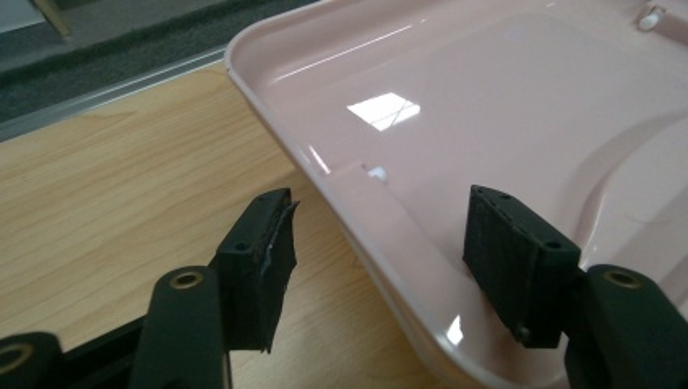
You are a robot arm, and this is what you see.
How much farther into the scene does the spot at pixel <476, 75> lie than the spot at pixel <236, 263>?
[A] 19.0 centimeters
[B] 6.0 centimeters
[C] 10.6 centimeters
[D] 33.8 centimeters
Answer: C
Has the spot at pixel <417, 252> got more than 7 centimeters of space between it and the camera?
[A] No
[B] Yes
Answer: B
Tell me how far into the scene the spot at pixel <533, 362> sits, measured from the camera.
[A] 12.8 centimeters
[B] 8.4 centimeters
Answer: B
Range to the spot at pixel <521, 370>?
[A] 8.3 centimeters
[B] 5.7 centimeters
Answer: A
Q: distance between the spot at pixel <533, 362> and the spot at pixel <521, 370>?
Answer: 0.3 centimeters
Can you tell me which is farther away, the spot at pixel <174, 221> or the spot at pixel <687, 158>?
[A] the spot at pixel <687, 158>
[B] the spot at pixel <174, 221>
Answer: B
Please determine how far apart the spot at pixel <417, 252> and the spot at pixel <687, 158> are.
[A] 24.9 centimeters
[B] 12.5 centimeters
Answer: B
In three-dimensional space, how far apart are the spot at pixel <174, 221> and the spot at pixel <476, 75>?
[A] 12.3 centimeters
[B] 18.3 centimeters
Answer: B
